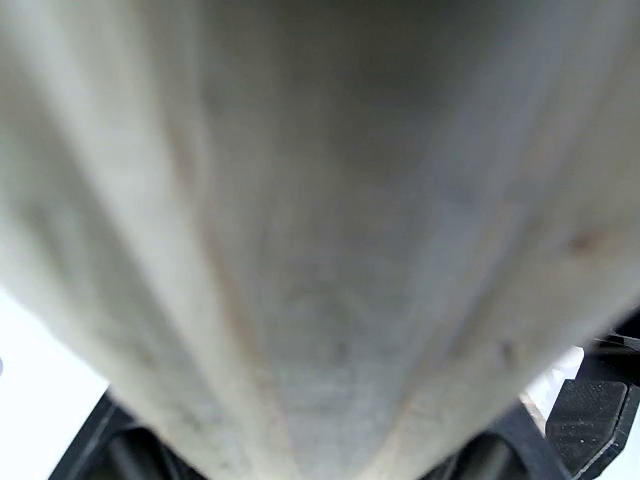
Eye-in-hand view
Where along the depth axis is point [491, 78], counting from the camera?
roughly 1.6 in
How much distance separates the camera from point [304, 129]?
roughly 1.7 in
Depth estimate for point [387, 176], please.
roughly 1.7 in
